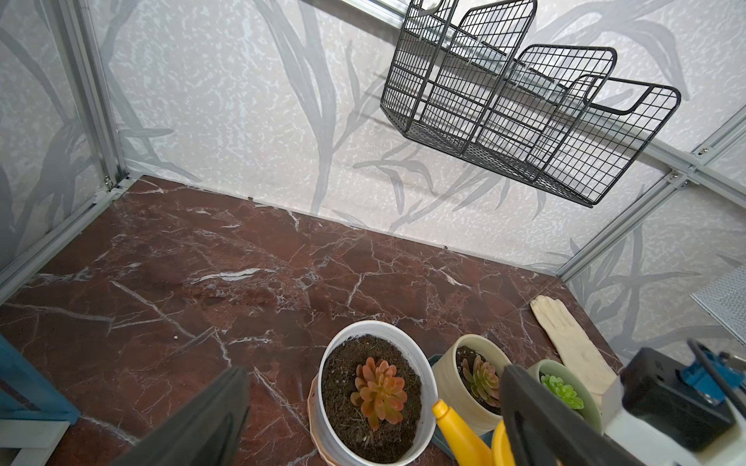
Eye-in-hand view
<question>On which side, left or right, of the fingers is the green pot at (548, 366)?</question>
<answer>right</answer>
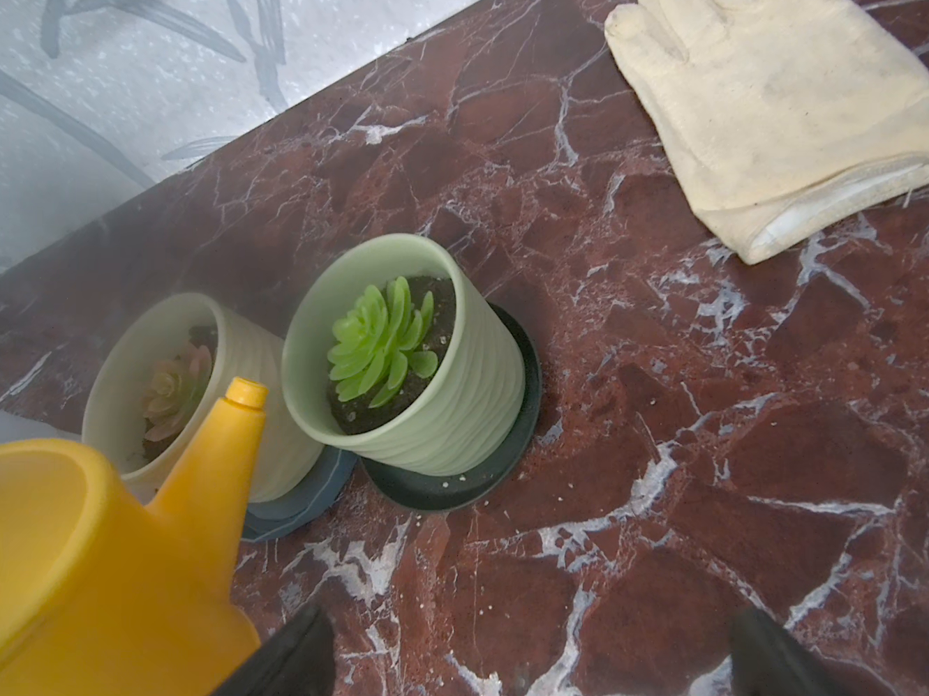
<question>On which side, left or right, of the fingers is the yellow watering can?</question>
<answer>left</answer>
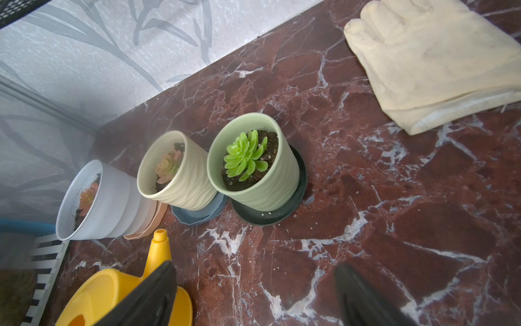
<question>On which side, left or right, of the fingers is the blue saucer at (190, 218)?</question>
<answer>left</answer>
